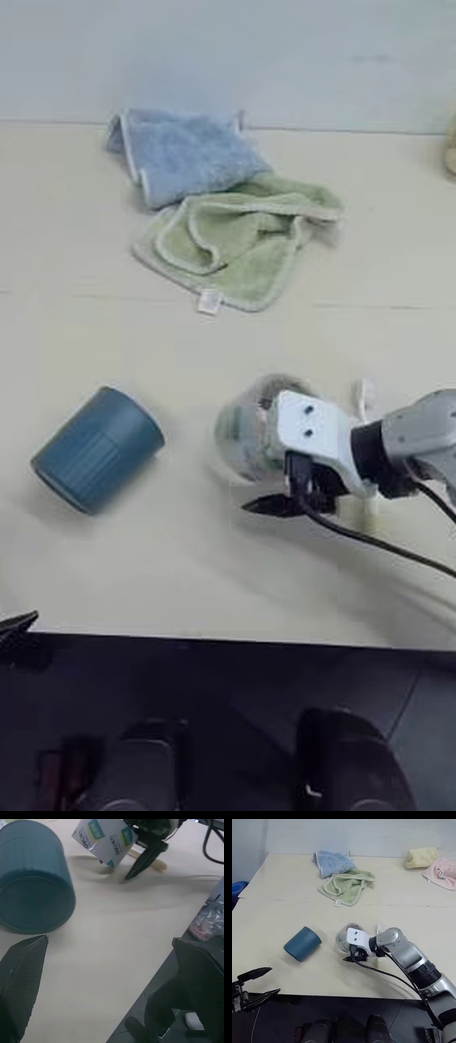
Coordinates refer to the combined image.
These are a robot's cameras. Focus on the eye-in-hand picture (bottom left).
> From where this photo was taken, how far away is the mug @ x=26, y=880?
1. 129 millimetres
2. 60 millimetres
1.
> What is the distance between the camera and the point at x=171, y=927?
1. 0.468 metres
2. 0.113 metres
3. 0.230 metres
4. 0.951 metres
3.
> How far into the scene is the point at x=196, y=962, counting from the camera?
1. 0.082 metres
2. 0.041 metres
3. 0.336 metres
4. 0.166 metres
1.
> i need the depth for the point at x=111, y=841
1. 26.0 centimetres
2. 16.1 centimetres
1.
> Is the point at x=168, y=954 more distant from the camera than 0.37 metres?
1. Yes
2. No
2.
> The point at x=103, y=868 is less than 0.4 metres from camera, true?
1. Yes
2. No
1.
